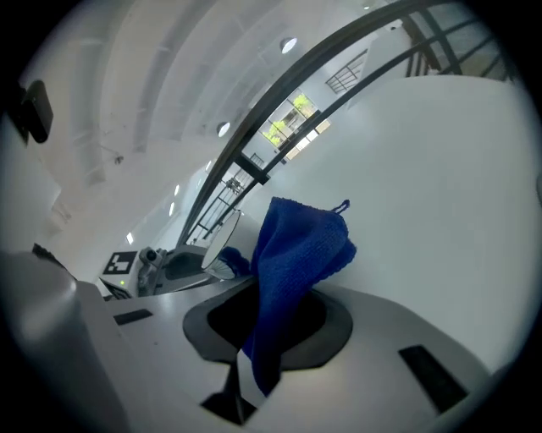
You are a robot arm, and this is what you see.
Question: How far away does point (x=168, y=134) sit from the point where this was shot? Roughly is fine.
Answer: Approximately 3.2 m

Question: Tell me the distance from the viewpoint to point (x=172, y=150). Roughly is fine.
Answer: Approximately 3.4 m

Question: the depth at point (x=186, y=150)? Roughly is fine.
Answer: Approximately 4.0 m

